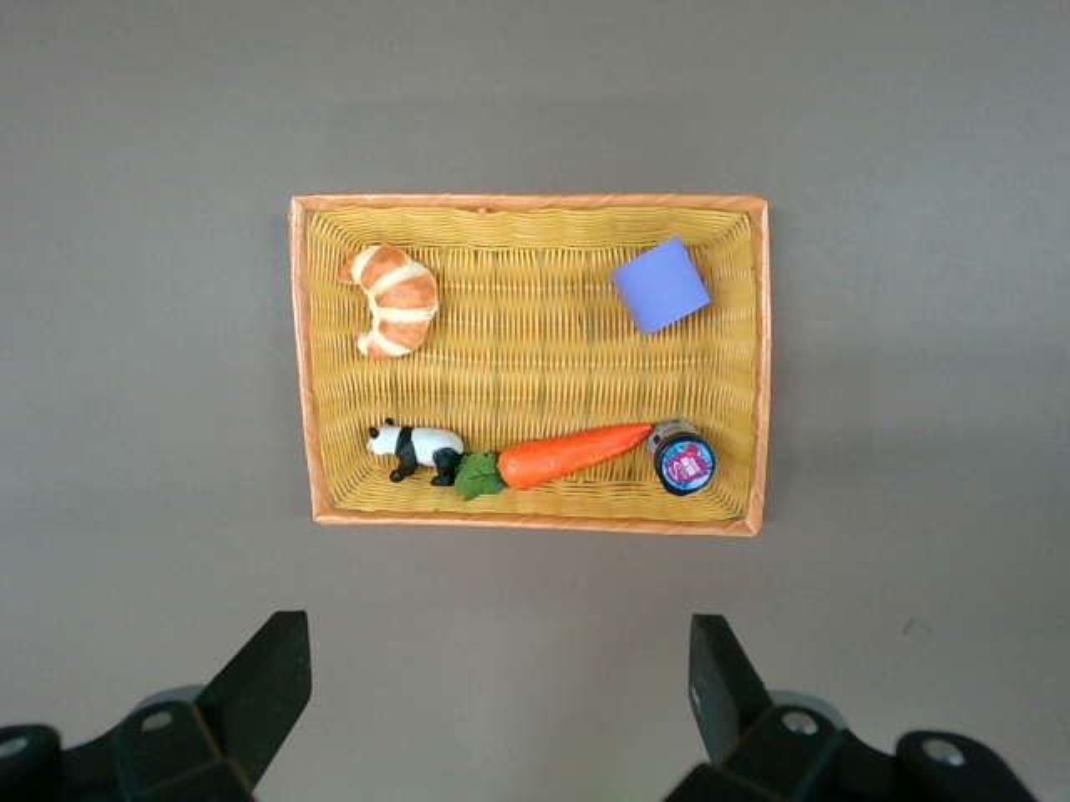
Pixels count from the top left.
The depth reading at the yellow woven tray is 602 millimeters.
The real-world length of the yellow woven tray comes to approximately 396 millimeters.
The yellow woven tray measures 278 millimeters across.
